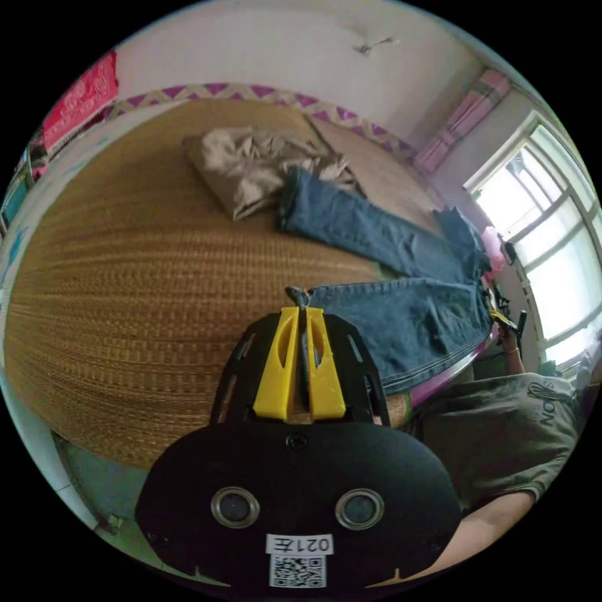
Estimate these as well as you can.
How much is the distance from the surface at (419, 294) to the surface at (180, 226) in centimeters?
48
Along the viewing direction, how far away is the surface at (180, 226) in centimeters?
22
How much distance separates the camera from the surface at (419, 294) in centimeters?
35
